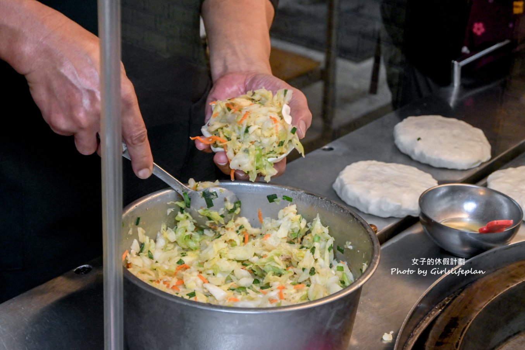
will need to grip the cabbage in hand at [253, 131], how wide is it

~9.6 cm

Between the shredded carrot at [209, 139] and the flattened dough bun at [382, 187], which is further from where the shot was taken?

the flattened dough bun

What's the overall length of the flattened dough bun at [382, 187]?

~12.8 cm

